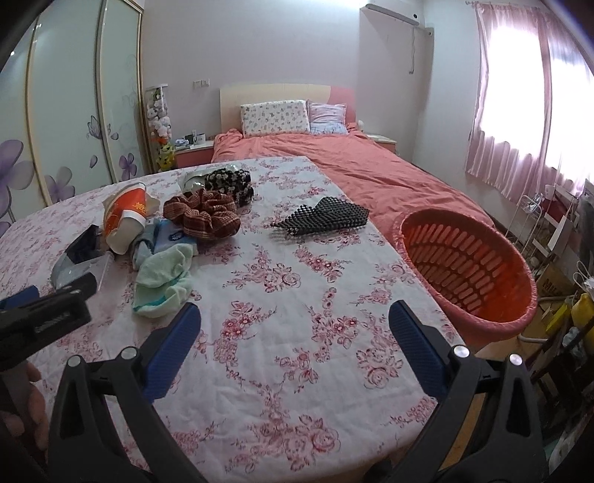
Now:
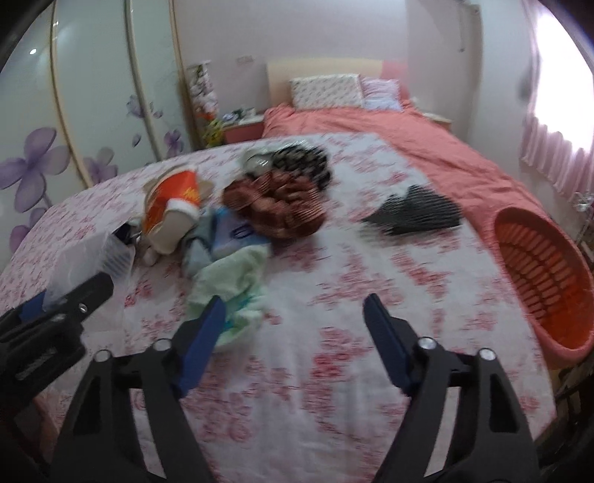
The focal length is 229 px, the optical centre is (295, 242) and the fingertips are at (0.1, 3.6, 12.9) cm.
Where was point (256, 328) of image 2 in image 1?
[181, 301]
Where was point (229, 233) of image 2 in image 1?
[167, 237]
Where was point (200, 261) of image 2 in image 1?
[145, 256]
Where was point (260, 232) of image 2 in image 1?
[189, 234]
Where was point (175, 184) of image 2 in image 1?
[128, 199]
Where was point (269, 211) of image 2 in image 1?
[195, 218]
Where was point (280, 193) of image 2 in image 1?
[207, 205]
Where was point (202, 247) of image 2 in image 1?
[147, 246]
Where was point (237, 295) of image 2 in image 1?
[171, 280]
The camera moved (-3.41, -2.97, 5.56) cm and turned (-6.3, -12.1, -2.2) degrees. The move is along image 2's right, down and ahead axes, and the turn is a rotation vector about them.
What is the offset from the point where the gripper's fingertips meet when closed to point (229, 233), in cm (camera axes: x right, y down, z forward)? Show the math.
In image 1: (167, 237)
Lens distortion: large, but it mostly cancels out here
Without the rotation = (167, 237) rotated by (6.3, 12.1, 2.2) degrees = (224, 209)
Parallax in y = 209 − 233 = -24 px
Pixels from centre = 209 − 242 = -33 px
Depth = (focal length × move down − pixels from centre × move ahead) / parallax = (229 × (-2.97) − (-33) × 5.56) / (-24) = (-680.13 − (-183.48)) / (-24) = -496.65 / (-24) = 20.7 cm
Right of the camera ≈ -6.2 cm
Down from the camera ≈ -0.8 cm
Offset = (right, down, depth) − fingertips = (-6.2, -0.8, 20.7) − (0.1, 3.6, 12.9) = (-6.3, -4.4, 7.8) cm
Between the fingers? no
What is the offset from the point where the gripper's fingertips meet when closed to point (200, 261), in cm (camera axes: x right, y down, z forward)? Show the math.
In image 1: (145, 256)
Lens distortion: large, but it mostly cancels out here
Without the rotation = (145, 256) rotated by (6.3, 12.1, 2.2) degrees = (207, 226)
Parallax in y = 226 − 261 = -35 px
Pixels from centre = 226 − 242 = -16 px
Depth = (focal length × move down − pixels from centre × move ahead) / parallax = (229 × (-2.97) − (-16) × 5.56) / (-35) = (-680.13 − (-88.96)) / (-35) = -591.17 / (-35) = 16.9 cm
Right of the camera ≈ -7.5 cm
Down from the camera ≈ 1.4 cm
Offset = (right, down, depth) − fingertips = (-7.5, 1.4, 16.9) − (0.1, 3.6, 12.9) = (-7.6, -2.2, 4.0) cm
Between the fingers? no
